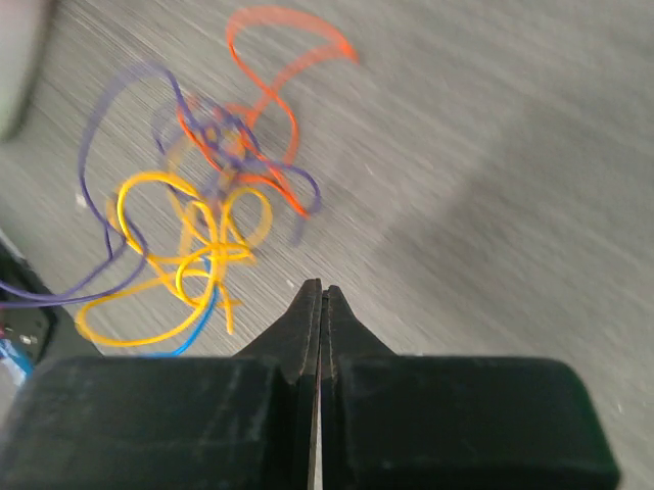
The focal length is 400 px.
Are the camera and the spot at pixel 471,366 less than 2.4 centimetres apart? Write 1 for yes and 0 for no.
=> 0
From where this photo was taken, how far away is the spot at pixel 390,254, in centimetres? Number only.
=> 19.5
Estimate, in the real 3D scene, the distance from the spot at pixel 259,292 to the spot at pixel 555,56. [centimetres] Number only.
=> 18.4
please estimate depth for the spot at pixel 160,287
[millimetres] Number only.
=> 279
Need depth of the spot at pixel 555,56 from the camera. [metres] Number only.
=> 0.152
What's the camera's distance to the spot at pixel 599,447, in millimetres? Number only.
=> 31
